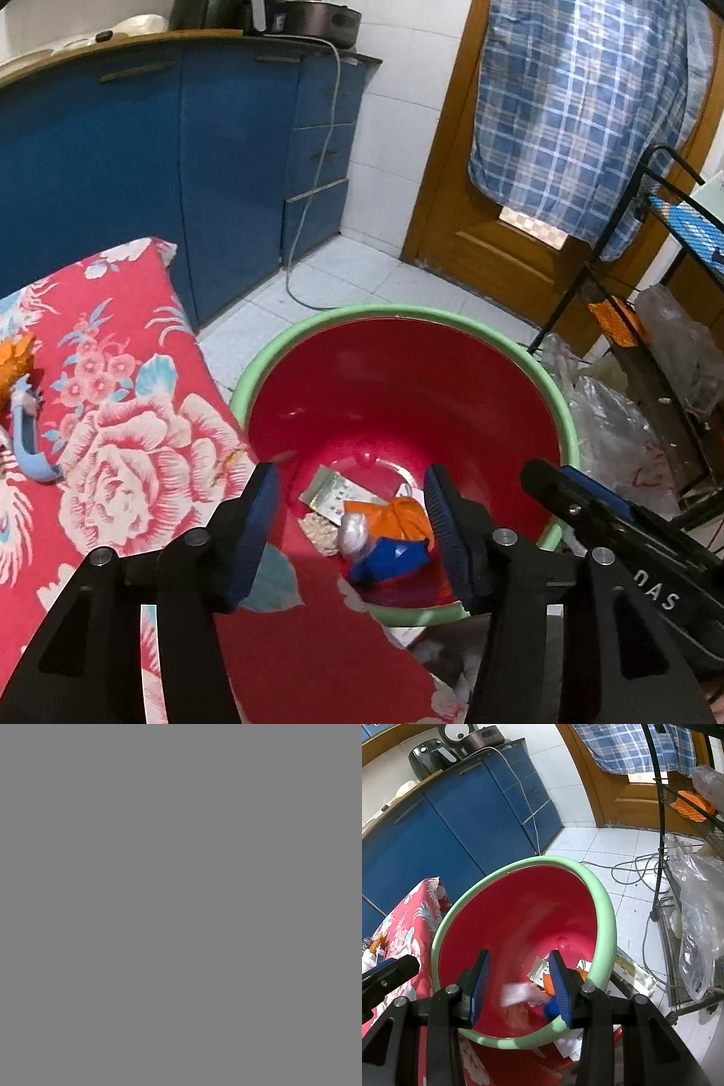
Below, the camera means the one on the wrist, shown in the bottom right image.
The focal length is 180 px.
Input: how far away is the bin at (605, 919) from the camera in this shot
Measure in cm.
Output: 14.2 centimetres.
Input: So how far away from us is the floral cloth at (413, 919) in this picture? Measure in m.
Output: 0.261 metres.
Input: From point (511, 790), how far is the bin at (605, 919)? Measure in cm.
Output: 103.2 centimetres.
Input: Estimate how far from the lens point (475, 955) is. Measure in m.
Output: 0.300 metres.
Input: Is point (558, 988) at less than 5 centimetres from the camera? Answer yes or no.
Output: No.
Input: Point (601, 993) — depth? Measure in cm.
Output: 7.6 centimetres.
